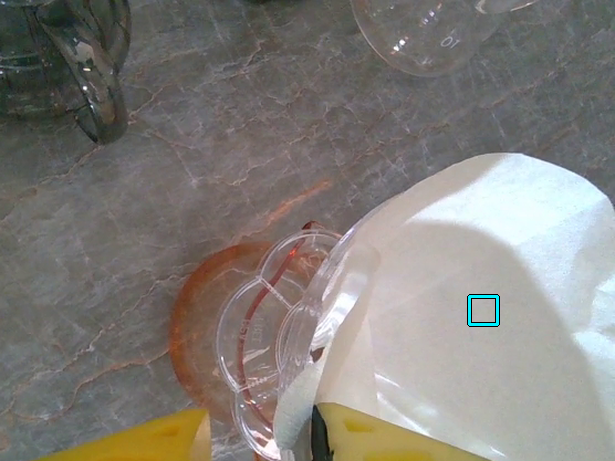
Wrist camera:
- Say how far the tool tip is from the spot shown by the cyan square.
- 77 mm
